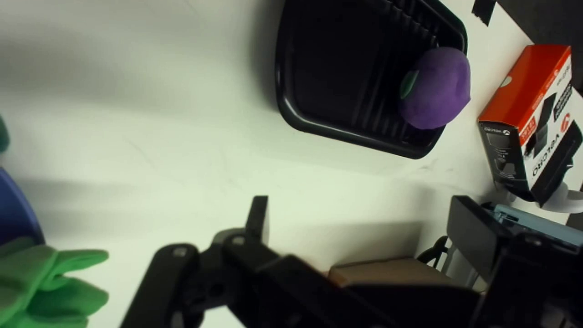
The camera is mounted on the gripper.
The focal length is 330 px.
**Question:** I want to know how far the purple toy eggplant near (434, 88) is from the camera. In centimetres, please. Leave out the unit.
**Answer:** 32.2

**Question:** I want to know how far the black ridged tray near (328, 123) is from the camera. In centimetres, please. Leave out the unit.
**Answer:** 28.1

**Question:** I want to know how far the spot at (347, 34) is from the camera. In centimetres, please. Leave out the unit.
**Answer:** 29.7

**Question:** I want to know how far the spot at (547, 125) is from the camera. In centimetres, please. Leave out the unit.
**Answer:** 51.8

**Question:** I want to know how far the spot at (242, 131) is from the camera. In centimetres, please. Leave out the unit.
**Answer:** 26.4

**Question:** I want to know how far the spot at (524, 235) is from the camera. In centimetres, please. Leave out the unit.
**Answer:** 11.8

